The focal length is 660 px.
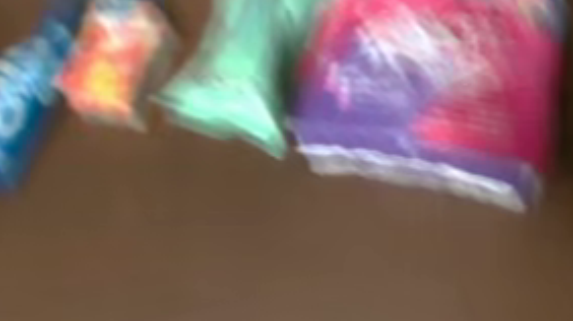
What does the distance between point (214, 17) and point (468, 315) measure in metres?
0.260

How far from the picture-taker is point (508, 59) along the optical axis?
0.329 metres

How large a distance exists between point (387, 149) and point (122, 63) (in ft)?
0.625

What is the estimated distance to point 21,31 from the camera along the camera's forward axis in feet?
1.665

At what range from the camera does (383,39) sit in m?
0.346

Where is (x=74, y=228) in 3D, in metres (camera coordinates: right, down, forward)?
(-0.136, 0.043, 0.435)

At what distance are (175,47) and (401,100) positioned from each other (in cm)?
18.9

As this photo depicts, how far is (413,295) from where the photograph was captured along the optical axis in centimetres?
36.1

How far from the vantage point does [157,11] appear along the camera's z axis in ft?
1.471

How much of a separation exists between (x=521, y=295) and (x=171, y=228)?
0.682 ft

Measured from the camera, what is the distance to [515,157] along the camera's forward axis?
1.037 feet

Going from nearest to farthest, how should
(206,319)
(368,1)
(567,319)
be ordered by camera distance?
1. (567,319)
2. (368,1)
3. (206,319)

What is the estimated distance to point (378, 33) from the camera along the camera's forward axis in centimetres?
34.8

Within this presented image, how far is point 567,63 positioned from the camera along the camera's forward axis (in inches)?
14.98

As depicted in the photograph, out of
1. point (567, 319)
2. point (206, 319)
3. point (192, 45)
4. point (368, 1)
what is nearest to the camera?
point (567, 319)

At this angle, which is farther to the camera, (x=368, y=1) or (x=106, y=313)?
(x=106, y=313)

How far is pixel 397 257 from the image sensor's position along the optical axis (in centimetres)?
37.1

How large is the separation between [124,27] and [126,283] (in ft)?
0.546

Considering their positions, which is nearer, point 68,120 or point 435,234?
point 435,234

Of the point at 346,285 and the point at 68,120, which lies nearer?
the point at 346,285

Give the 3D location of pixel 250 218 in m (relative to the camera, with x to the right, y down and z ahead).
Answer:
(-0.020, 0.034, 0.403)

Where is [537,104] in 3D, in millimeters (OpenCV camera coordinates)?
(126, -28, 323)

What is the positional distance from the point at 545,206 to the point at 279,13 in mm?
190
